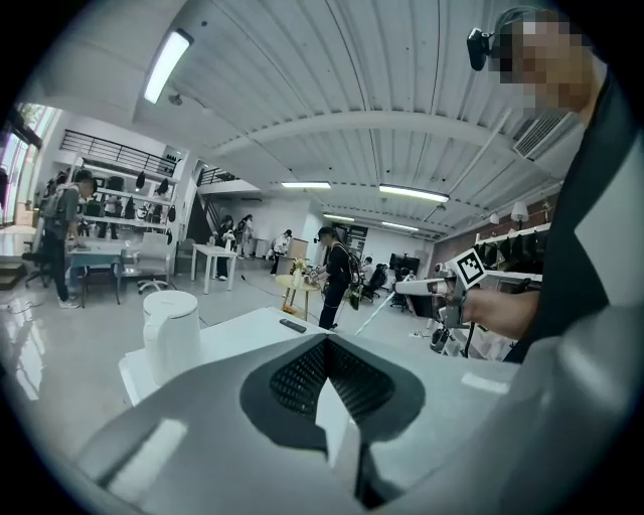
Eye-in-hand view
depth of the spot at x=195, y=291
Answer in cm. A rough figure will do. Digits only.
217
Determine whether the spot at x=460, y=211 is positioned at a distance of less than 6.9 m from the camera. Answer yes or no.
yes
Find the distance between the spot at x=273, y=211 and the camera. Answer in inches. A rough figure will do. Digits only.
194
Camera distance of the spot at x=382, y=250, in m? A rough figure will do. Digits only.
4.77
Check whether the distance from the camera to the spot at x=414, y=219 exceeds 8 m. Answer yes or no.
no
